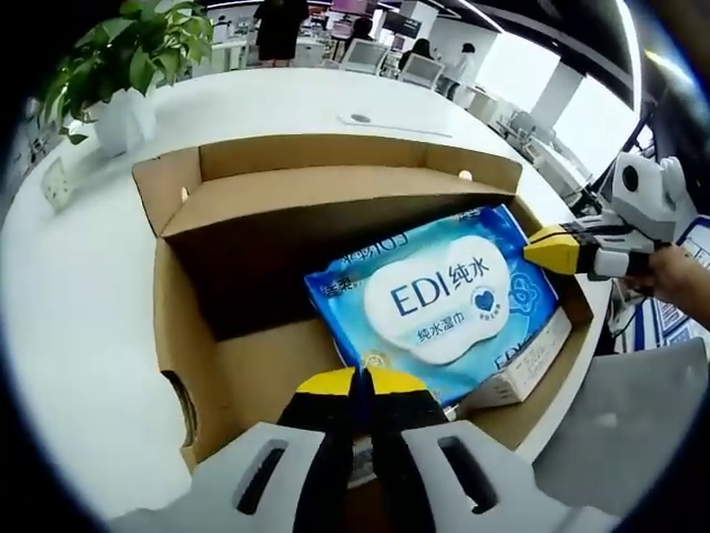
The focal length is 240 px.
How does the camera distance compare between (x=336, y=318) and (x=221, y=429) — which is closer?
(x=221, y=429)

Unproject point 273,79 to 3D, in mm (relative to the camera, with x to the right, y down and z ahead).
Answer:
(-269, -555, 502)

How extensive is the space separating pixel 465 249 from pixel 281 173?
177 mm

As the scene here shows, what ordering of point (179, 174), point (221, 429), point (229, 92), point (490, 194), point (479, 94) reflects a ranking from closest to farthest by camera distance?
point (221, 429) → point (179, 174) → point (490, 194) → point (229, 92) → point (479, 94)

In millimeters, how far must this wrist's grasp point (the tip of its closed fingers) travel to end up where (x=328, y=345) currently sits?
46

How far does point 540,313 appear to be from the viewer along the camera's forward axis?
5.42 inches

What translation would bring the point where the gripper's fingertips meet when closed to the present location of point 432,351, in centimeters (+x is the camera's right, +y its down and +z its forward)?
(4.4, 0.2, 0.6)

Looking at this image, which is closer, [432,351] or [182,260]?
[182,260]

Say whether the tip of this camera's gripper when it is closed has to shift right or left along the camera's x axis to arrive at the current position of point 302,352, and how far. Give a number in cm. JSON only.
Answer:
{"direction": "left", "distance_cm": 4.1}

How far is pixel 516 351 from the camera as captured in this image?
129mm

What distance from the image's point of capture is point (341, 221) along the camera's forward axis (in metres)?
0.13

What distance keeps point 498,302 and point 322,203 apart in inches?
5.09

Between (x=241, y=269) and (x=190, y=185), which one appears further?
(x=190, y=185)

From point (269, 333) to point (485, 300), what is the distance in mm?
152

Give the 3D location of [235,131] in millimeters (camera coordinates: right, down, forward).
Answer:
(-206, -216, 295)

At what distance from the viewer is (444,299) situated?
0.14 m

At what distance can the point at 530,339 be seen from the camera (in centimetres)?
13.3

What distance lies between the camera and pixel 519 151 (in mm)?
3283

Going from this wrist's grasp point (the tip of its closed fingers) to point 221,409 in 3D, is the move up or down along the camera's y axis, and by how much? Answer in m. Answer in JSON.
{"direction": "down", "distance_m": 0.026}

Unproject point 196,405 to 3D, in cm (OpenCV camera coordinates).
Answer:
(-6.7, 5.7, 6.4)

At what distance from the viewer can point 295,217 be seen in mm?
115

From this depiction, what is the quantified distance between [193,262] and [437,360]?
14.9 centimetres

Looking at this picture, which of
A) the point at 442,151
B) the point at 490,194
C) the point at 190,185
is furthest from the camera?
the point at 442,151

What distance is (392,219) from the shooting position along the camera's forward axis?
15.0 cm

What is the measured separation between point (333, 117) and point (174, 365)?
1.508ft

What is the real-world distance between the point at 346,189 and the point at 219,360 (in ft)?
0.46

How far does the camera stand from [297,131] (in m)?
0.33
